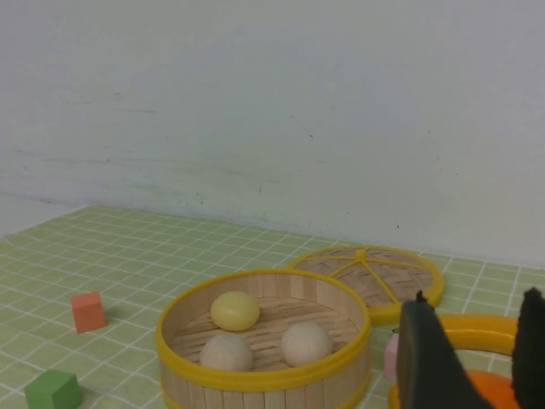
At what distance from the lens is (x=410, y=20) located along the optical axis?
2.371 ft

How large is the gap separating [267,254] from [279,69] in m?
0.30

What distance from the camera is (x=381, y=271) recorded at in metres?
0.68

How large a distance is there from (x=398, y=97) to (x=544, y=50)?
0.19 meters

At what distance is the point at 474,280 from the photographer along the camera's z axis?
69.8cm

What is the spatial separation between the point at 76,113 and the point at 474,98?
0.81 meters

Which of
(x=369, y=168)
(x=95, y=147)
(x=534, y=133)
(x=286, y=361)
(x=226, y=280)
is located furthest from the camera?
(x=95, y=147)

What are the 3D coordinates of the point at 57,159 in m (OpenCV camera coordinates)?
(-0.496, -0.104, 1.195)

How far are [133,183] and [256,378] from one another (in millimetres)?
752

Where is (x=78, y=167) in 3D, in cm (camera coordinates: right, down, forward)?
(-43.7, -8.4, 116.6)

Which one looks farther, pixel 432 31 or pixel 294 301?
pixel 432 31

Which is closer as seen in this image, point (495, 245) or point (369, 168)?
point (495, 245)

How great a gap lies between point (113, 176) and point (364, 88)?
602 millimetres

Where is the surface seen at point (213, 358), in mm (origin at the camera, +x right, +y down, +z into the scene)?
(-53, 140, 467)

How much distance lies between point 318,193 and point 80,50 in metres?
0.58

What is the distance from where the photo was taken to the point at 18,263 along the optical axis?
2.824ft

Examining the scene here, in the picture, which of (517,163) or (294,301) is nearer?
(294,301)

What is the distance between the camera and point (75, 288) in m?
0.75

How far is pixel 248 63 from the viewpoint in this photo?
2.855 ft

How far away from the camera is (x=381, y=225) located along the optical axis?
2.739 ft

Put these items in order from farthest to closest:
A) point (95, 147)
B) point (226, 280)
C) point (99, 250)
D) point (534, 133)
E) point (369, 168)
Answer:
point (95, 147) → point (99, 250) → point (369, 168) → point (534, 133) → point (226, 280)

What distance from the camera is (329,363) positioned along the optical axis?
0.44m

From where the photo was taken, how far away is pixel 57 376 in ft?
1.61
